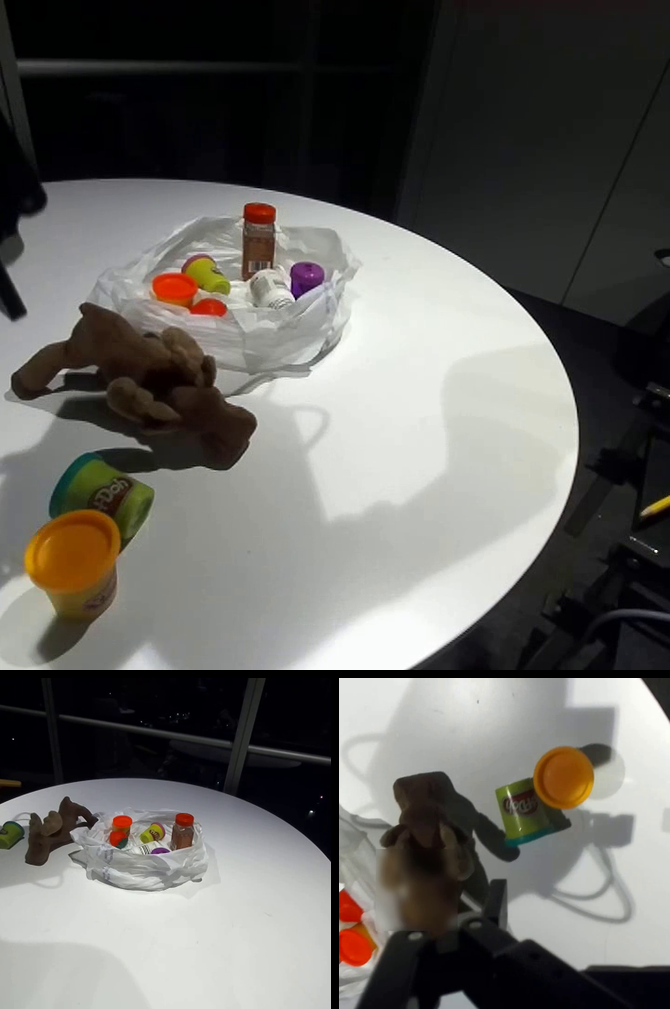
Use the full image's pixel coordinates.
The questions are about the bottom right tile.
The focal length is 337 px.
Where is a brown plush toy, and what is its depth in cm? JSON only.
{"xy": [423, 811], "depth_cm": 32.8}
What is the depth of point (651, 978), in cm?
9.2
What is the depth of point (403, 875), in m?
0.312
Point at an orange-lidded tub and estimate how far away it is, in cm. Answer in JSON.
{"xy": [563, 777], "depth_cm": 28.4}
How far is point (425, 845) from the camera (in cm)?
33.2
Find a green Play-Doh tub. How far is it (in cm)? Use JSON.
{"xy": [522, 811], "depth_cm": 31.3}
